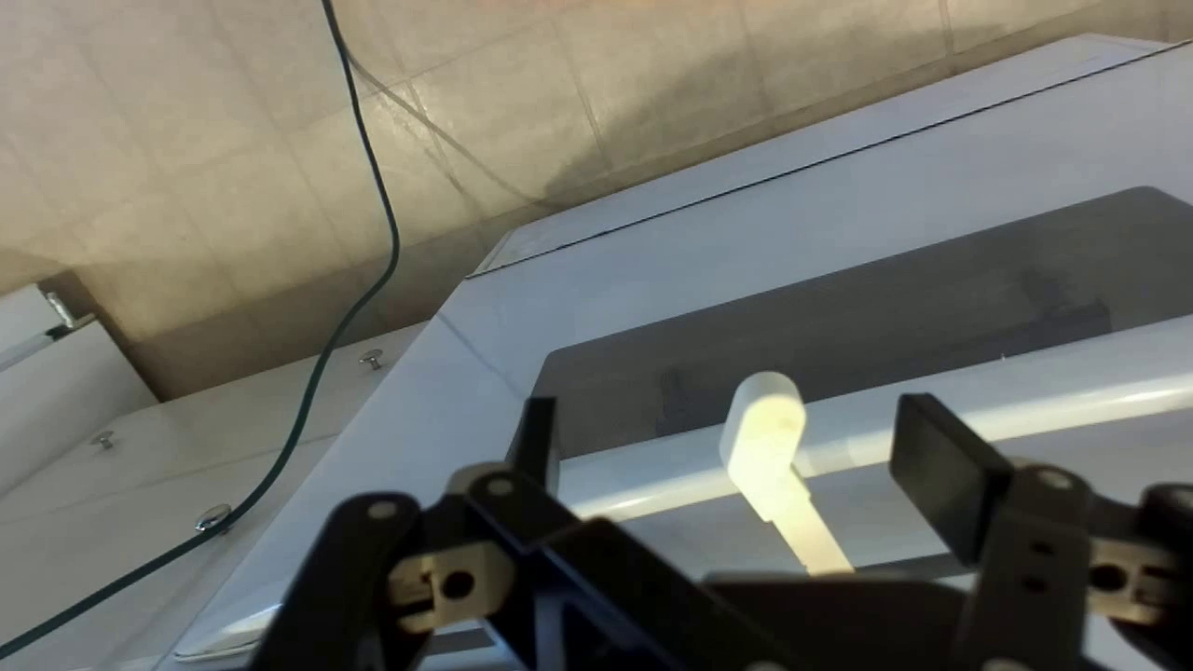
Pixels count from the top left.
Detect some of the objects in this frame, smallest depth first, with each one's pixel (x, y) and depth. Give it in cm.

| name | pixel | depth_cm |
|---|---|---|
| white plastic handle | [764, 426] | 18.1 |
| white cabinet | [806, 204] | 60.6 |
| white cabinet | [92, 515] | 78.5 |
| white cabinet | [52, 399] | 114.4 |
| white cabinet | [26, 316] | 115.5 |

